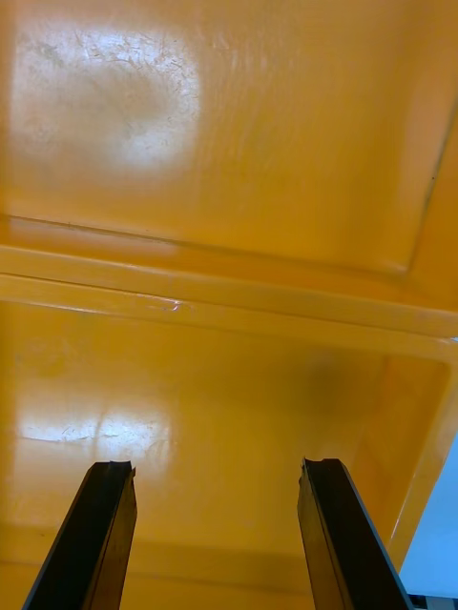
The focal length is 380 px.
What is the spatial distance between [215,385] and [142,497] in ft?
0.397

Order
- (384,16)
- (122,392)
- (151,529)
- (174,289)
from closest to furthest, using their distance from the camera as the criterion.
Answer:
1. (174,289)
2. (384,16)
3. (122,392)
4. (151,529)

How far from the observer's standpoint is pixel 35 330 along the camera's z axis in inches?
10.57

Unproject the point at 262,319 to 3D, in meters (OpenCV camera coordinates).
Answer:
(0.023, 0.013, 0.201)

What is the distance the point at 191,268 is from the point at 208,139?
9.0 centimetres

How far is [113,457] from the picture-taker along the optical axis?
11.80 inches

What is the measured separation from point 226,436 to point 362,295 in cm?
16.1

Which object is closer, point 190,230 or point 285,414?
point 190,230

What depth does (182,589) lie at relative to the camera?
334mm

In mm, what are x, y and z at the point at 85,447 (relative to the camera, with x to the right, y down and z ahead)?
(-107, 121, 296)

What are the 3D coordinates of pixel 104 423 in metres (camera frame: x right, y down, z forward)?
(-0.090, 0.100, 0.291)

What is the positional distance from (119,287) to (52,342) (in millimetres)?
111

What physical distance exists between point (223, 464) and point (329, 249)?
0.189 metres

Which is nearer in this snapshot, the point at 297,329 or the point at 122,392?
the point at 297,329

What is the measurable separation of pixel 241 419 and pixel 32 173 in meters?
0.229

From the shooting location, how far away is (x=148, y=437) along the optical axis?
29.4 centimetres

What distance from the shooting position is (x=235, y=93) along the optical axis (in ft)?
0.749

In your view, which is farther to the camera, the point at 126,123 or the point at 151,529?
the point at 151,529

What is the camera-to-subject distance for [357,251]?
0.256 metres

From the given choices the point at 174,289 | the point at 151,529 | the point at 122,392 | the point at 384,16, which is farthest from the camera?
the point at 151,529

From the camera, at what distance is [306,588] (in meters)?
0.340

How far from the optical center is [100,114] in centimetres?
23.1

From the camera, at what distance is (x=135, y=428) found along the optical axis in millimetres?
292
